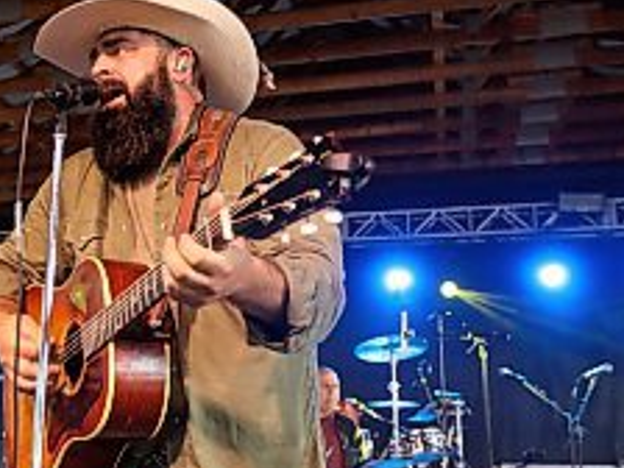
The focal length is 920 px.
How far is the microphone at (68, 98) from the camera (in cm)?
226.4
